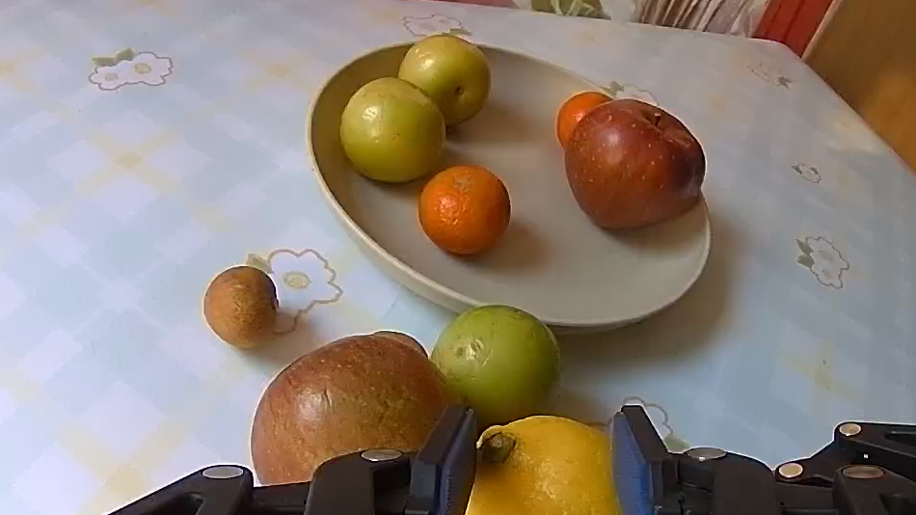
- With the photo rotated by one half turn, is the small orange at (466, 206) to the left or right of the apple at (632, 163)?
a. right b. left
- a.
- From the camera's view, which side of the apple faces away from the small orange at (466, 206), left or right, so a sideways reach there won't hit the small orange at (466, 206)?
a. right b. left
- a.
